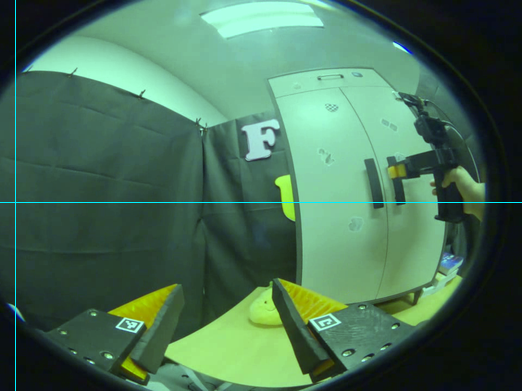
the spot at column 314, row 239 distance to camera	47.4 centimetres
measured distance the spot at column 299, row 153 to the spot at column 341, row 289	49.1 centimetres
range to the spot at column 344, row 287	41.3 centimetres
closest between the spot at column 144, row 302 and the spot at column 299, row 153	the spot at column 144, row 302
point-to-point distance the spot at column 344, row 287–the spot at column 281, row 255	65.0 centimetres
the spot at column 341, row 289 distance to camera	41.7 centimetres
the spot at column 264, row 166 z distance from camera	115.9 centimetres
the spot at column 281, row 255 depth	103.8 centimetres
